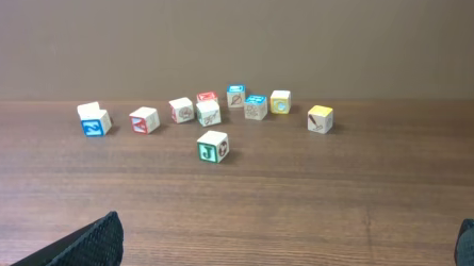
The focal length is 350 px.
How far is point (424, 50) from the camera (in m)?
0.591
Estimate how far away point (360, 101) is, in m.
0.626
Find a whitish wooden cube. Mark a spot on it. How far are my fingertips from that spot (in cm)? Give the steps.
Where the fingertips would meet: at (289, 235), depth: about 9.5 cm
Whitish wooden cube: at (145, 118), depth: about 52.4 cm
Forward = object depth - fingertip depth = 52.4 - 9.5 = 42.9 cm
Right of the fingertips: about -21.9 cm
Down from the fingertips: about -1.9 cm
Total distance = sqrt(forward^2 + right^2 + down^2) = sqrt(42.9^2 + (-21.9)^2 + (-1.9)^2) = 48.2 cm
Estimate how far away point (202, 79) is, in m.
0.633
